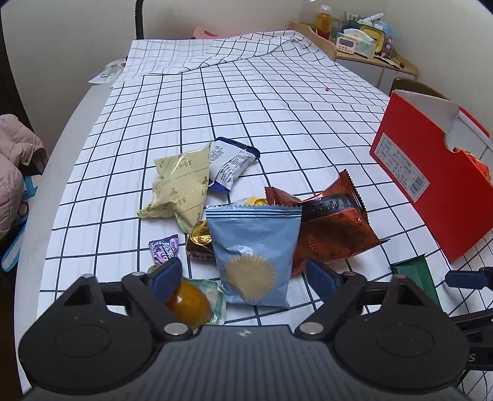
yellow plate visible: no
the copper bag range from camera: 169 millimetres
